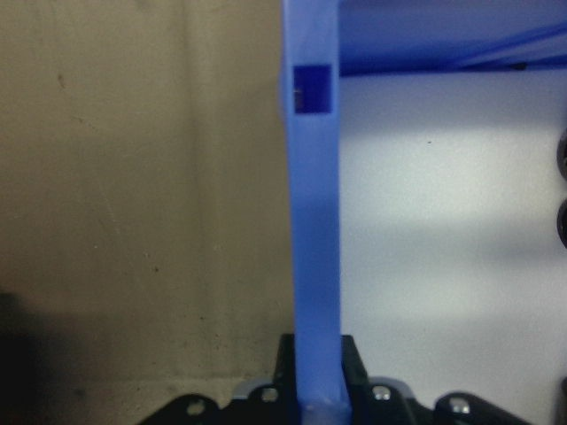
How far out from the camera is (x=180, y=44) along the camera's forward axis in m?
0.220

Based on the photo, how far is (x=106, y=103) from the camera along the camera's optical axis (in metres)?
0.226

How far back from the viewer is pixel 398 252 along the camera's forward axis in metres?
0.248

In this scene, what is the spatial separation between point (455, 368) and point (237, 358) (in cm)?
14.3

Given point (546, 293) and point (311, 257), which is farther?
point (546, 293)

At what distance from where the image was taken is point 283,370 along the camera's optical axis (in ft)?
0.423

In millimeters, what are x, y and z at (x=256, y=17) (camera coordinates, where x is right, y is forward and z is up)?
(-16, 217, 103)

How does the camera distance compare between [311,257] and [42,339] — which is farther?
[42,339]

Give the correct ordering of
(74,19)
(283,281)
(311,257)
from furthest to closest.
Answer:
(283,281), (74,19), (311,257)

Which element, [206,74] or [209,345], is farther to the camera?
[209,345]

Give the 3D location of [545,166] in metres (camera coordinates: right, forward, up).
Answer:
(0.151, 0.239, 0.027)

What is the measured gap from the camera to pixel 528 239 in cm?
24.9

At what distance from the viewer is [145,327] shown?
0.263 meters

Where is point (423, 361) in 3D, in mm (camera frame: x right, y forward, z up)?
(87, 262, -96)

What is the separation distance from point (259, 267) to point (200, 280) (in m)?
0.038

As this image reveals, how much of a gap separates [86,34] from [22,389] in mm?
228

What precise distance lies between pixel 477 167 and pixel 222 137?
0.148 metres

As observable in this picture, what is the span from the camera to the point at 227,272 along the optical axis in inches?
10.15

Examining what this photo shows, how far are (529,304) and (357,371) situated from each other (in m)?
0.187

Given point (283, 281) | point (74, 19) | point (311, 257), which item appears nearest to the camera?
point (311, 257)

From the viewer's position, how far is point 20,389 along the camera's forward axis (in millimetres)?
268

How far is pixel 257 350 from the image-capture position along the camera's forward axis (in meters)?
0.273

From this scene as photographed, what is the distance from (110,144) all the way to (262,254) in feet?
0.358
